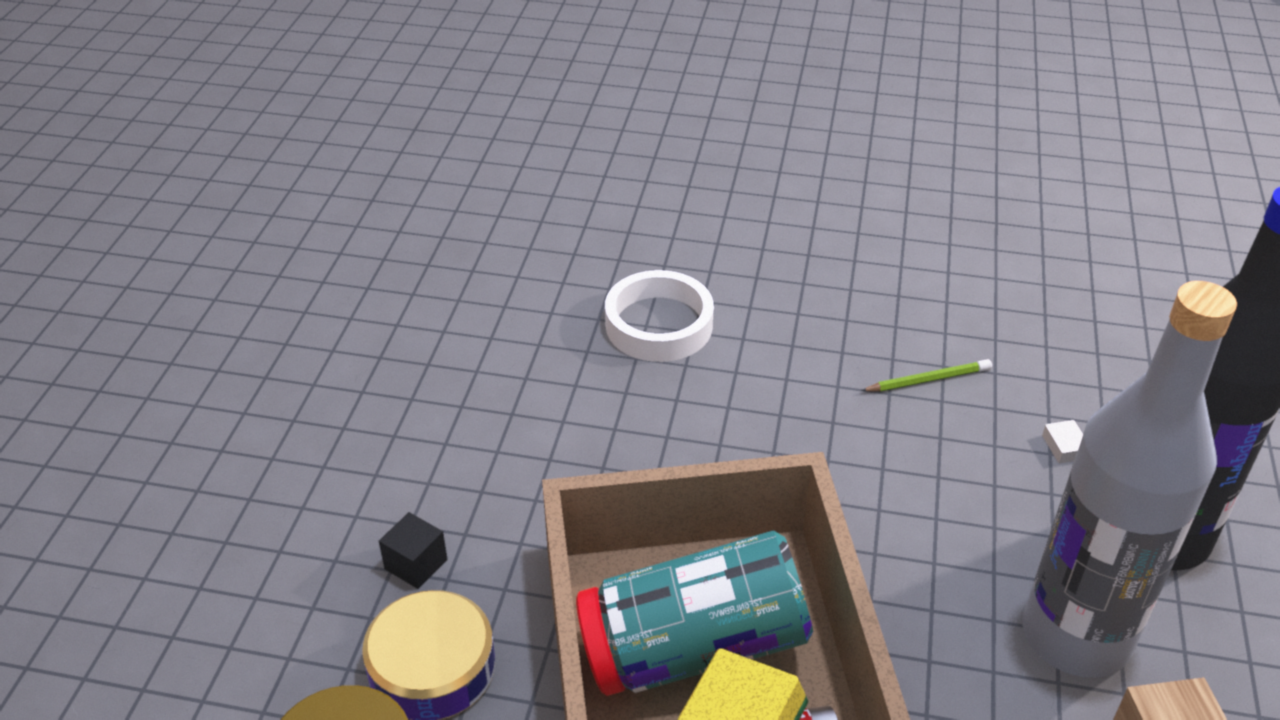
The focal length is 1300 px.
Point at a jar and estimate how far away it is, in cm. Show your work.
Position in the image: (693, 614)
Endpoints: (584, 645), (800, 584)
Apparent span = sqrt((800 - 584)**2 + (645 - 584)**2) = 224 px
True span ~ 14.1 cm
Distance = focal length * true span / apparent span = 1300 * 14.1 / 224 = 81.8 cm
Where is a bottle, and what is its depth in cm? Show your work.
Position in the image: (1130, 498)
Endpoints: (1078, 450), (1199, 504)
Apparent span = sqrt((1199 - 1078)**2 + (504 - 450)**2) = 133 px
True span ~ 7.4 cm
Distance = focal length * true span / apparent span = 1300 * 7.4 / 133 = 72.3 cm
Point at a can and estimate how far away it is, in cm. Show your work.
Position in the image: (430, 654)
Endpoints: (363, 655), (494, 655)
Apparent span = 494 - 363 = 131 px
True span ~ 8.5 cm
Distance = focal length * true span / apparent span = 1300 * 8.5 / 131 = 84.4 cm
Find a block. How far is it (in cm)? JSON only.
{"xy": [1063, 440], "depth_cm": 101.9}
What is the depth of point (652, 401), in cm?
106.8
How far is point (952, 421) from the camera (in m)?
1.05
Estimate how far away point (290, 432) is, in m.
1.04
